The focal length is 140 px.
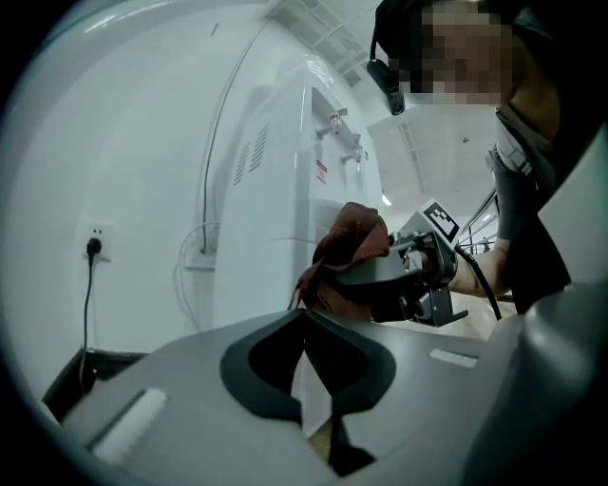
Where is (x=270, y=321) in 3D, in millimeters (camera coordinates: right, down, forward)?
(-21, 52, 85)

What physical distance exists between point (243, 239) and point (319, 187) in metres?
0.160

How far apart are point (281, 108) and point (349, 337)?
0.391 m

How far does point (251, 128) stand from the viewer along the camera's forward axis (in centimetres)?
34.5

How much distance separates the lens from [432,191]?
4031 mm

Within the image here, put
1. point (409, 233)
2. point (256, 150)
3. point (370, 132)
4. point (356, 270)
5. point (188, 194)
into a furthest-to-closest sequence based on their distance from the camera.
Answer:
point (370, 132) → point (188, 194) → point (256, 150) → point (409, 233) → point (356, 270)

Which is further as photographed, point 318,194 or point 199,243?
point 199,243

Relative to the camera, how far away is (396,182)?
13.320 feet

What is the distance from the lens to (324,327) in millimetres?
77

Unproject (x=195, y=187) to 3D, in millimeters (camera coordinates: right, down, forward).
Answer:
(-299, -148, 329)

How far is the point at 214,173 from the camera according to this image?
0.355 meters

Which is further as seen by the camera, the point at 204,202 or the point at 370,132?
the point at 370,132

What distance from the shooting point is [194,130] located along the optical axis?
1.014 feet

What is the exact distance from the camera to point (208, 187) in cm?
34.9

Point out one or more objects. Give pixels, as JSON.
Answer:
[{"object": "white wall socket", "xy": [94, 233]}, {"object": "thin white cable", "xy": [193, 229]}, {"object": "cord", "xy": [86, 295]}]

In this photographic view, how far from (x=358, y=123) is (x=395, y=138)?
218.3 cm

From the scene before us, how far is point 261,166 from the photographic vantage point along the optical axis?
0.234 meters

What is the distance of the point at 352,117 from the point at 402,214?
17.338ft
